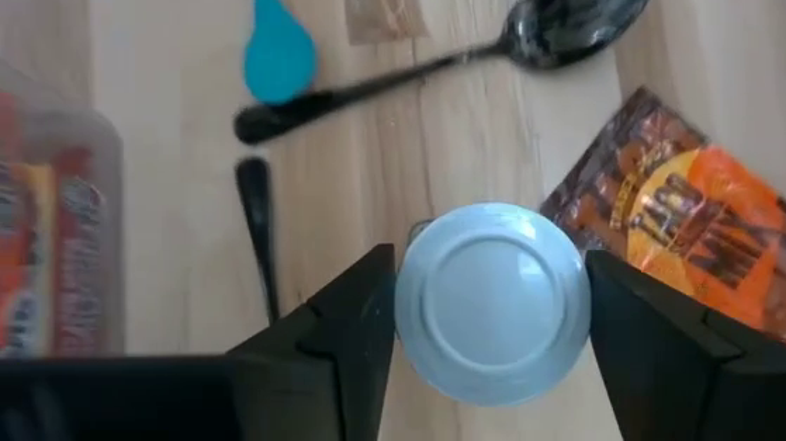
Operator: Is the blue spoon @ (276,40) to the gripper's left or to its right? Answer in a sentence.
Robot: From the hand's current position, the blue spoon @ (276,40) is to the left.
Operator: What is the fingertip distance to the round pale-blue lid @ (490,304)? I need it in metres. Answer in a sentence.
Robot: Measured at the fingertips, my distance to the round pale-blue lid @ (490,304) is 0.013 metres.
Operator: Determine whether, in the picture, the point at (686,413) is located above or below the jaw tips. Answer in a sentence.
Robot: The point at (686,413) appears below the jaw tips in the picture.
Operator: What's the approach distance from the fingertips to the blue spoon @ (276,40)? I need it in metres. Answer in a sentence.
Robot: The along-axis distance from the fingertips to the blue spoon @ (276,40) works out to 0.141 metres.
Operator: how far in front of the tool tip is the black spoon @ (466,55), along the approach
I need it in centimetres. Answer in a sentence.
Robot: The along-axis distance from the fingertips to the black spoon @ (466,55) works out to 14.2 centimetres.
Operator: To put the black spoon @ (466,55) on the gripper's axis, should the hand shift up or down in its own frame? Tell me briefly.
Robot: You'd move up.
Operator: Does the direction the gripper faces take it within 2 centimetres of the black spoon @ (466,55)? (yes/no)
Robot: no
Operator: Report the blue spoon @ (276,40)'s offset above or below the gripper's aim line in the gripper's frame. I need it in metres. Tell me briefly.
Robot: Go 0.047 metres up.
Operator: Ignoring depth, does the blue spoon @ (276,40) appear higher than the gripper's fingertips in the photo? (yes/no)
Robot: Yes.
